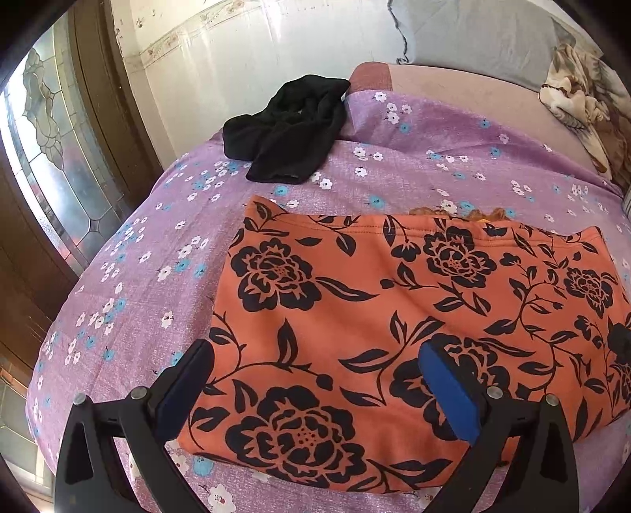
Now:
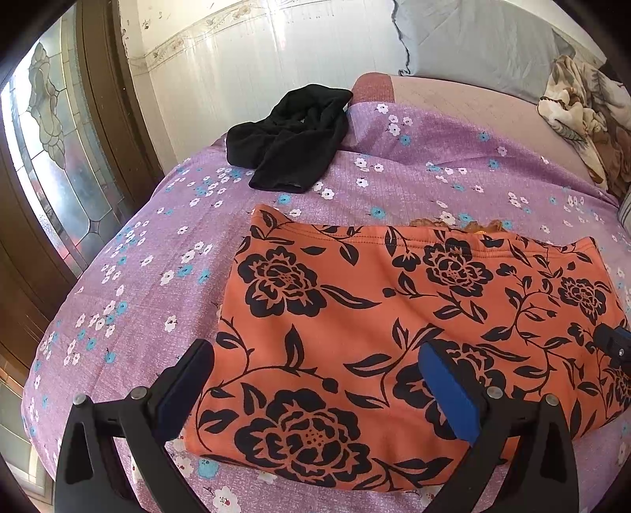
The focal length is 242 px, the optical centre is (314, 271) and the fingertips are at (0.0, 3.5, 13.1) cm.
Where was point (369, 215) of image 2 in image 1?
[368, 204]
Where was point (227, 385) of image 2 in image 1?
[219, 382]
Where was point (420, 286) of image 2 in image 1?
[420, 277]
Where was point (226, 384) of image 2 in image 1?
[218, 381]
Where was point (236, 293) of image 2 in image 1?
[228, 287]
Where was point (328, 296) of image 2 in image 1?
[323, 288]
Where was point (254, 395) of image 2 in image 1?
[245, 392]
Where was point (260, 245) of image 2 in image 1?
[253, 237]
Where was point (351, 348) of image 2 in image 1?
[346, 343]
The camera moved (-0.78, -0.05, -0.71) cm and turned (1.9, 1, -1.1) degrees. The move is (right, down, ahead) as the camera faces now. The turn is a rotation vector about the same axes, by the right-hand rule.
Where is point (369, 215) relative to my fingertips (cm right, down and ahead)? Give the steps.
In image 1: (368, 204)
Lens distortion: small
Without the rotation = (368, 204) rotated by (-1.9, -1, 1.1) degrees = (364, 214)
Shift in x = 364 - 369 = -5 px, too small to triangulate
Depth by eye ~ 32.2 cm
Right of the camera ~ 7.6 cm
Down from the camera ~ -7.7 cm
From the fingertips = (right, down, depth) - fingertips = (7.6, -7.7, 32.2) - (0.0, 3.5, 13.1) = (7.6, -11.2, 19.1) cm
Between the fingers? no
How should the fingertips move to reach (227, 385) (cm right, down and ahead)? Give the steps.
In image 1: (219, 382)
Lens distortion: too large to triangulate
Depth by eye ~ 13.8 cm
Right of the camera ~ -5.7 cm
Down from the camera ~ 7.5 cm
From the fingertips = (right, down, depth) - fingertips = (-5.7, 7.5, 13.8) - (0.0, 3.5, 13.1) = (-5.7, 4.0, 0.7) cm
Between the fingers? no
